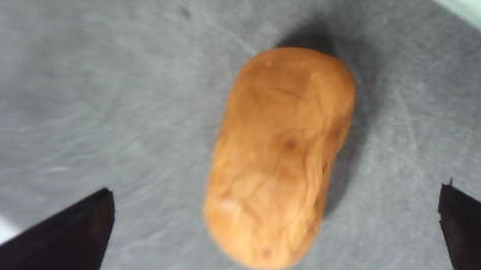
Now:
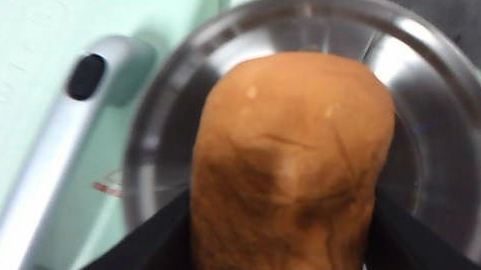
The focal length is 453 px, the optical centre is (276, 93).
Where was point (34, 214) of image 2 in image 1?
out of view
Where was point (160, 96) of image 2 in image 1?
out of view
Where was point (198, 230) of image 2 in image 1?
on the gripper
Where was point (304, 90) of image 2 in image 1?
moved
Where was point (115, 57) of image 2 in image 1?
out of view
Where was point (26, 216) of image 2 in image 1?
out of view
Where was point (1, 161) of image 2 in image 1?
out of view
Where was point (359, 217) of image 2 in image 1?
on the gripper
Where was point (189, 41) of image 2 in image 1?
out of view
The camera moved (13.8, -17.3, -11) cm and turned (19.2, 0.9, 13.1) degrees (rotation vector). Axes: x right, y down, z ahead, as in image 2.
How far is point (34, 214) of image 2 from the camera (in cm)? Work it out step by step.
Same point in image 1: out of view, so can't triangulate
Depth ≈ 20.5 cm
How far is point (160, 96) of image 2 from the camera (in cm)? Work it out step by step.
Same point in image 1: out of view, so can't triangulate
Depth ≈ 18.6 cm
